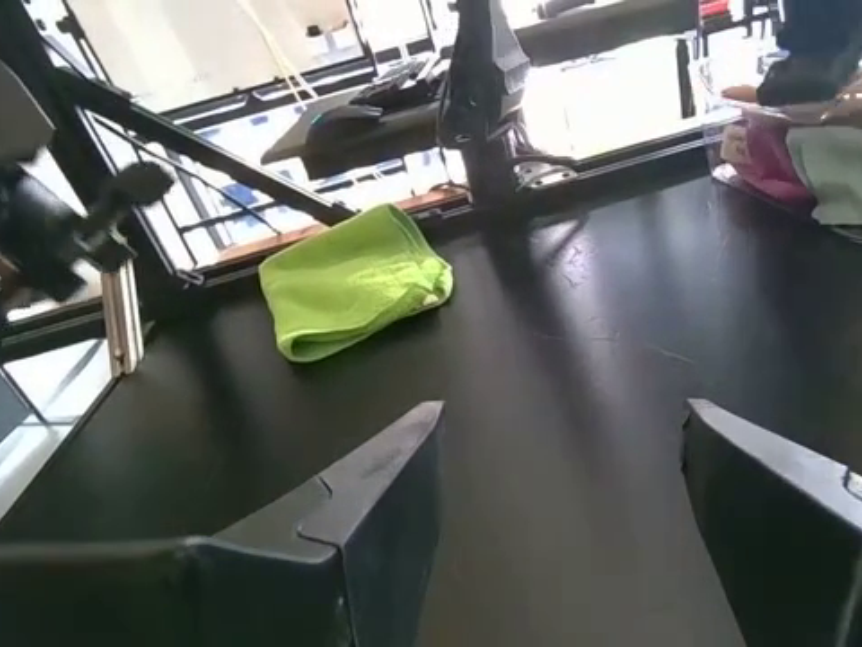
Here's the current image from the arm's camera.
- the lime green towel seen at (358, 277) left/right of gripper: Left
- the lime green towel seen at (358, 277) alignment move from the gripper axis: Left 14.6 cm, down 8.0 cm
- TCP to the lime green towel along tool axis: 38.8 cm
